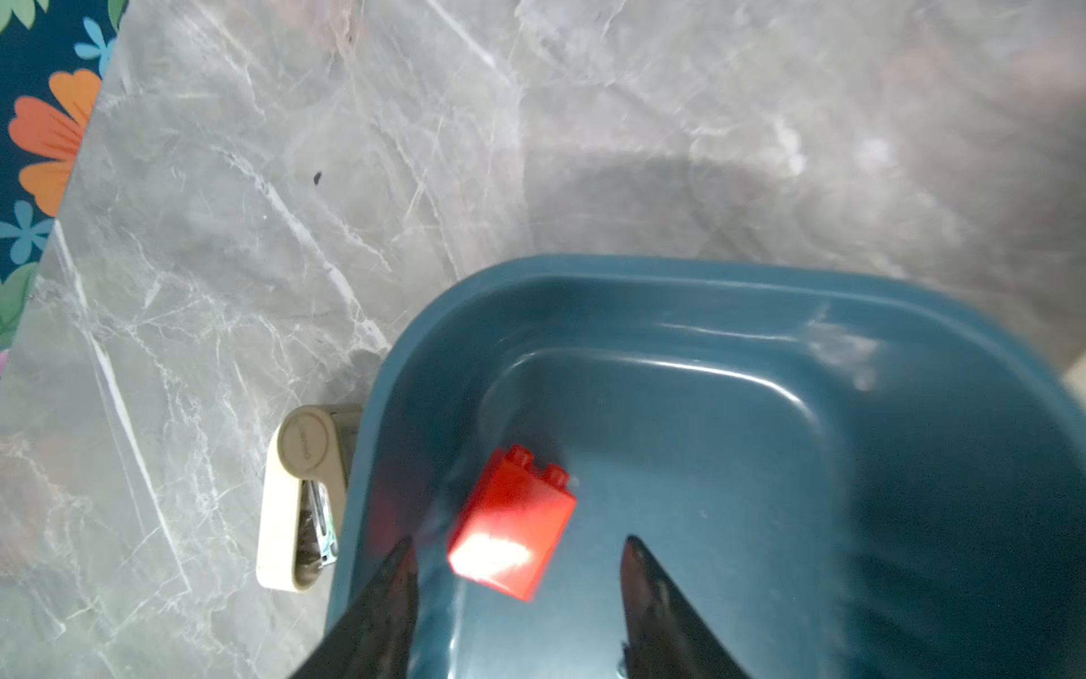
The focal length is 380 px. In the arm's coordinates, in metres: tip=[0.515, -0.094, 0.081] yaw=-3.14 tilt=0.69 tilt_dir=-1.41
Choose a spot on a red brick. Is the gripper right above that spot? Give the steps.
Red brick: at (510, 524)
Going straight down, the gripper lands at: (539, 526)
Offset right in the picture: about -0.009 m
Offset up in the picture: about 0.000 m
Picture right, in the arm's axes = (cos(yaw), sin(yaw)) = (cos(-3.14), sin(-3.14)) = (-1.000, -0.002)
Picture up, in the arm's axes = (-sin(yaw), cos(yaw)) = (0.002, -1.000)
Move = offset right * picture right + offset up * picture up = -0.009 * (-1.000, -0.002) + 0.000 * (0.002, -1.000) = (0.009, 0.000) m
New position = tip + move = (0.515, -0.094) + (0.009, 0.000) = (0.524, -0.094) m
Distance to move = sqrt(0.009^2 + 0.000^2) = 0.009 m
Lined up (within 0.02 m)? 0.009 < 0.02, so yes
